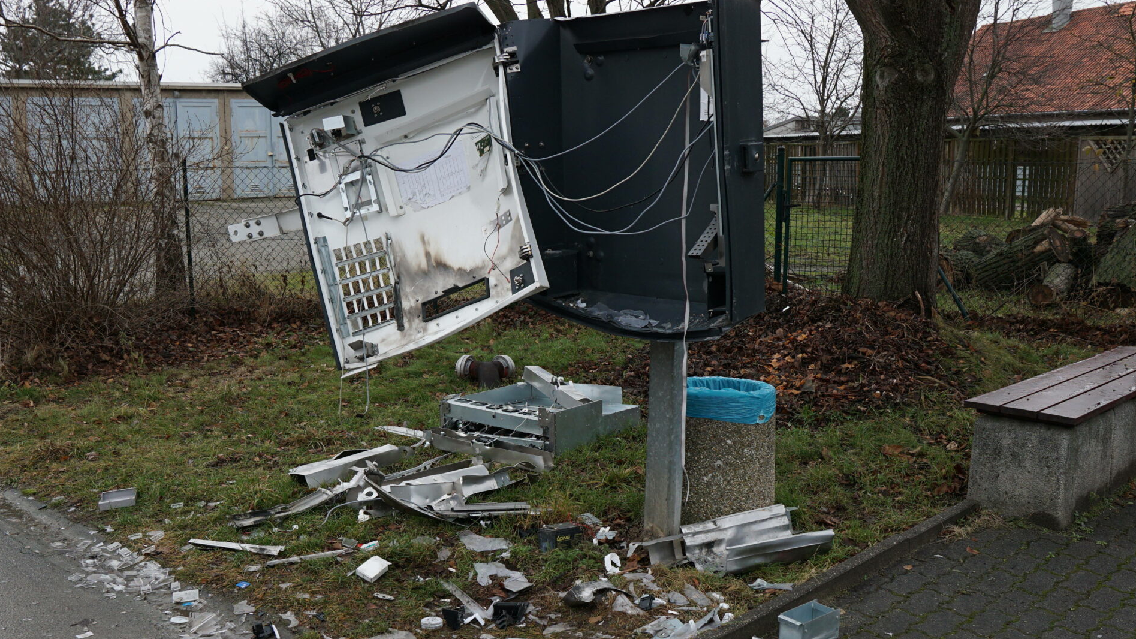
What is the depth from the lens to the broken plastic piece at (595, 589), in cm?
450.8
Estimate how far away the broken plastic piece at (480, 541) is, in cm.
519.9
